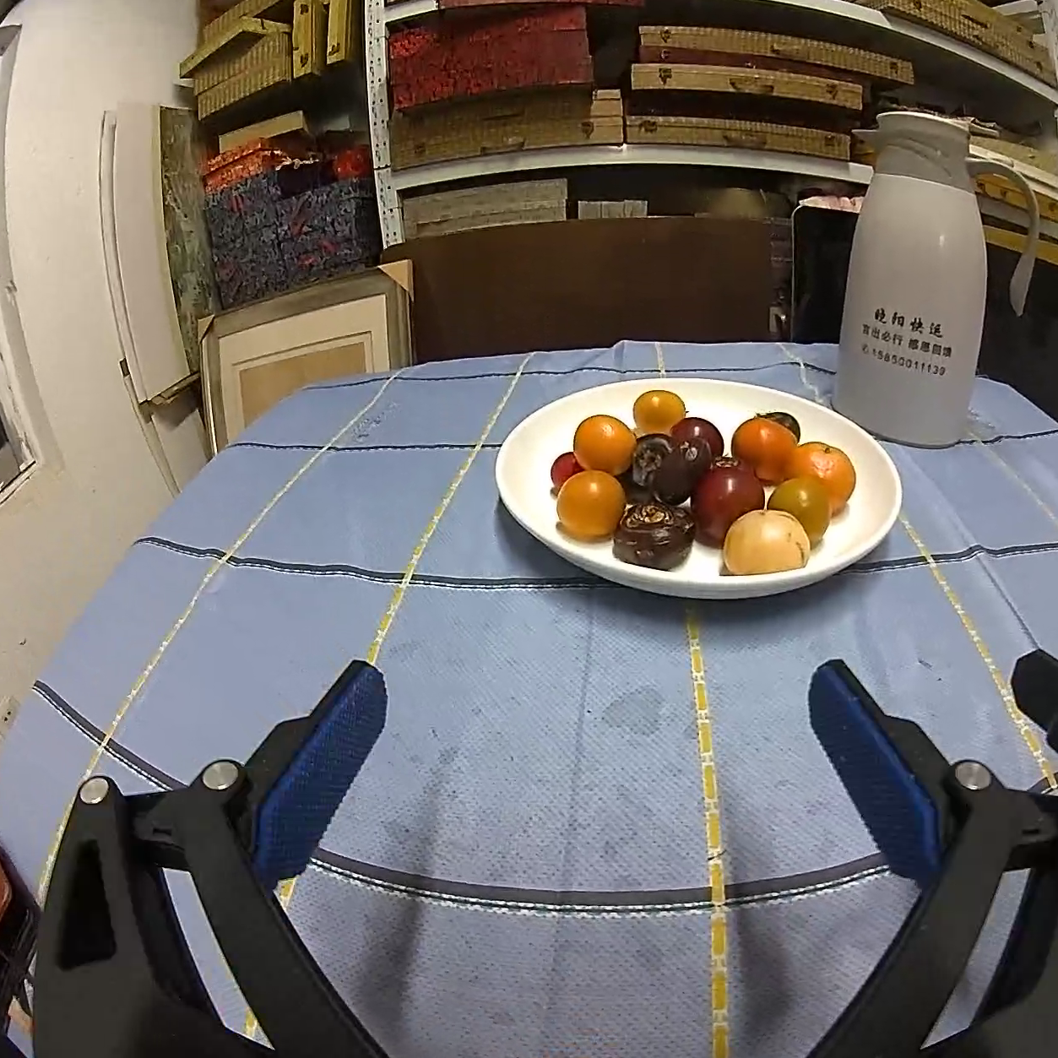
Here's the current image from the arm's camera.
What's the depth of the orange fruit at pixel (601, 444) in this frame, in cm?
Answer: 28.8 cm
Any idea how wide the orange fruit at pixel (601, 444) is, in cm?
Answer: 3.4 cm
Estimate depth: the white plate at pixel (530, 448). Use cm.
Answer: 34.9 cm
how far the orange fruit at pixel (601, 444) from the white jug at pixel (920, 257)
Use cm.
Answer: 30.8 cm
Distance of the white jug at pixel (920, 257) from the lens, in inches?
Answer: 12.5 in
